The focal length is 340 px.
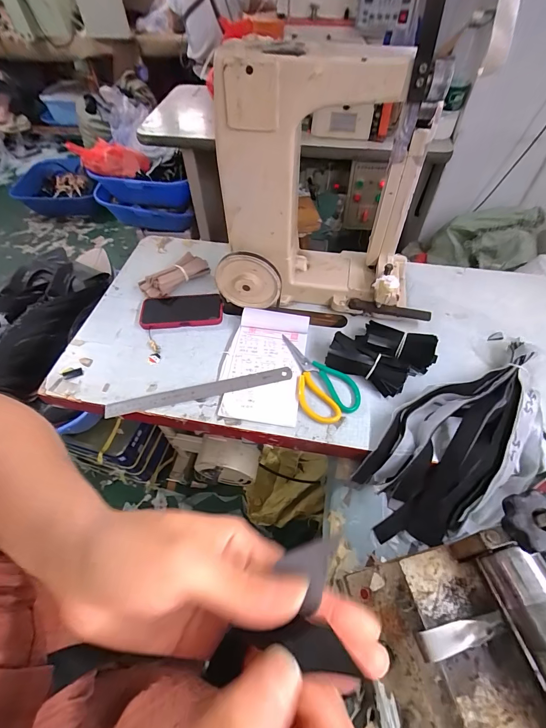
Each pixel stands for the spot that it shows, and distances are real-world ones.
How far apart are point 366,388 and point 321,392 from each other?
0.086 metres

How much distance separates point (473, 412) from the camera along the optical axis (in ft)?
1.735

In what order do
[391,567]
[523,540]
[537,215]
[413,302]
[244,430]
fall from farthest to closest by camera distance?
[537,215], [413,302], [244,430], [391,567], [523,540]

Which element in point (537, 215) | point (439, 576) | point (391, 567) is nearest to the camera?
point (439, 576)

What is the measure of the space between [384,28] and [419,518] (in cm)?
173.8

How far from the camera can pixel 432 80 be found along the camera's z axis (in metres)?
0.454

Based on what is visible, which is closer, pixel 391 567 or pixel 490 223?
pixel 391 567

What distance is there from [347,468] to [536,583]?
0.317 meters

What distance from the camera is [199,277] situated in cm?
75.7

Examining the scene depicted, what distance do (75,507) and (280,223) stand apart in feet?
1.760

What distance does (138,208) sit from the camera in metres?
1.707

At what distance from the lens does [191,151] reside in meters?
1.392

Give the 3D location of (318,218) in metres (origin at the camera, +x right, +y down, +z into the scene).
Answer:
(0.192, -0.618, 1.437)

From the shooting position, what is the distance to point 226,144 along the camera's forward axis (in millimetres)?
510

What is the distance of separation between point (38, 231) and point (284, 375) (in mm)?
2526

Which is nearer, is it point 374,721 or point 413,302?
point 374,721

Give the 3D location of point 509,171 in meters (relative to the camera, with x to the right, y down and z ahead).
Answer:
(0.932, -0.756, 1.335)

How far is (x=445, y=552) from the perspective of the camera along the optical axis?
332 mm

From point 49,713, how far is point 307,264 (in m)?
0.727

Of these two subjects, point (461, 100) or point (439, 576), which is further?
point (461, 100)

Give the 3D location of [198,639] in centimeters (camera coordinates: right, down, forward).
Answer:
(-3.9, 14.4, 17.7)

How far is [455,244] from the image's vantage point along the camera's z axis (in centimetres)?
132.5

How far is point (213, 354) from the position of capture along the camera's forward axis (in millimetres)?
640
